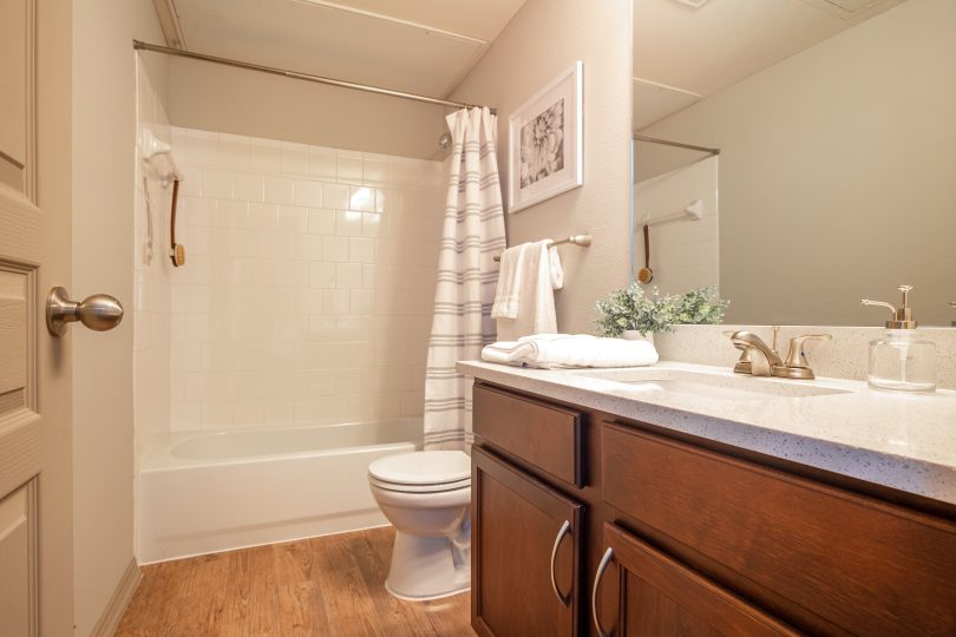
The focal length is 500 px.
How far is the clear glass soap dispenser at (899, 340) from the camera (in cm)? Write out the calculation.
Edges: (902, 284), (910, 392)
Physical size ≈ 17.8 cm
Size in the image = sqrt((910 - 902)^2 + (392 - 284)^2) = 108 px
Depth = focal length * physical size / size in the image = 500 * 17.8 / 108 = 82.4 cm
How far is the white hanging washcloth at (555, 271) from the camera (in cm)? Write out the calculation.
Edges: (553, 246), (558, 290)
Physical size ≈ 15.9 cm
Size in the image = sqrt((558 - 553)^2 + (290 - 246)^2) = 44 px
Depth = focal length * physical size / size in the image = 500 * 15.9 / 44 = 180.7 cm
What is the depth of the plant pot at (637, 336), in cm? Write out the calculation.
Edges: (621, 334), (654, 340)
Physical size ≈ 9.4 cm
Size in the image = sqrt((654 - 621)^2 + (340 - 334)^2) = 34 px
Depth = focal length * physical size / size in the image = 500 * 9.4 / 34 = 138.2 cm
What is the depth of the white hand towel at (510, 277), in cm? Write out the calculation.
Edges: (514, 246), (503, 319)
Physical size ≈ 27.7 cm
Size in the image = sqrt((514 - 503)^2 + (319 - 246)^2) = 74 px
Depth = focal length * physical size / size in the image = 500 * 27.7 / 74 = 187.2 cm
